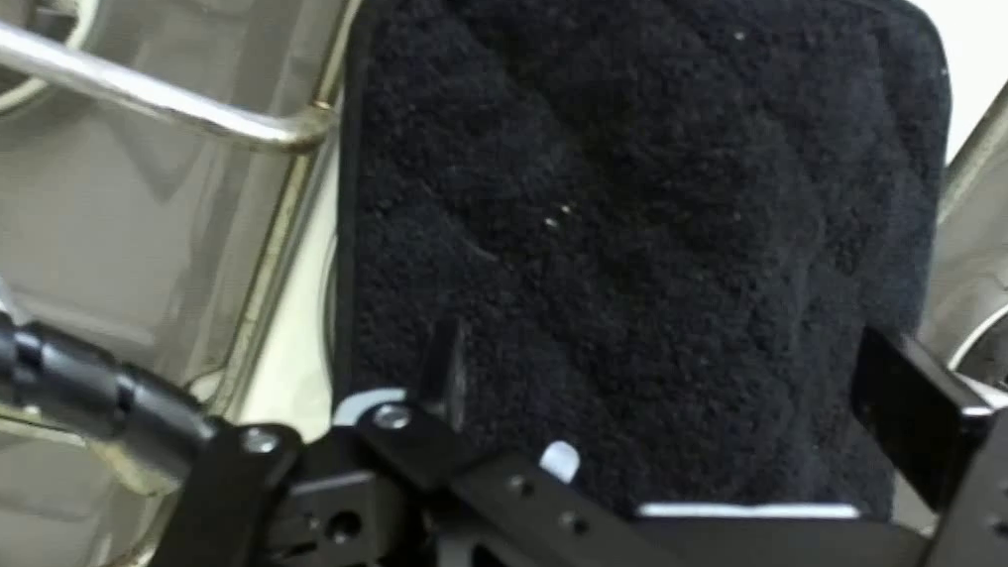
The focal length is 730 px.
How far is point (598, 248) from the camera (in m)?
0.164
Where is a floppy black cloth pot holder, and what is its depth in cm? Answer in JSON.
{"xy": [648, 113], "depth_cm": 15.7}
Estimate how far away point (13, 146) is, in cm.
18.6
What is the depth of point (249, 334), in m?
0.206
